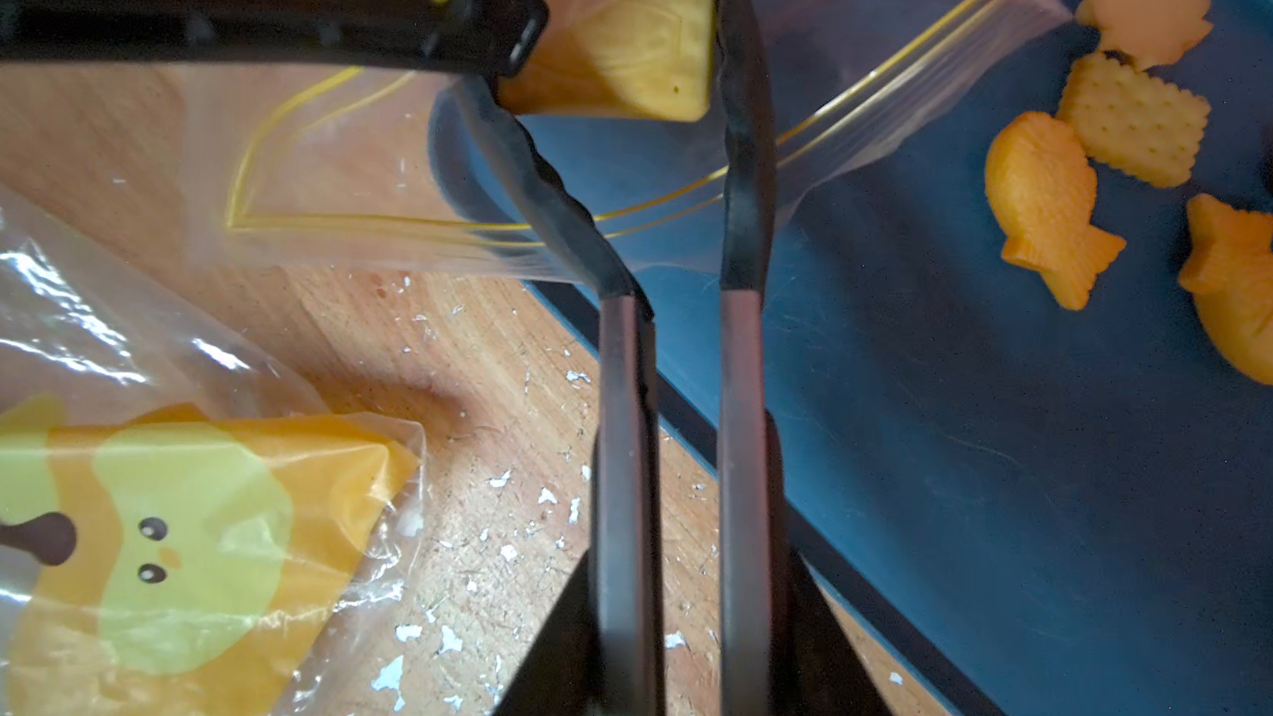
Question: For someone standing in front of the camera and facing it, is the yellow rectangular cookie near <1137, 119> to their right or left?
Answer: left

Question: Which thirds line could the blue tray near <1082, 513> reach without crossing the centre of the frame: right or left?
Answer: right

Question: To hide the yellow rectangular cookie, which half of the photo should you cover, the left or right?
Answer: right

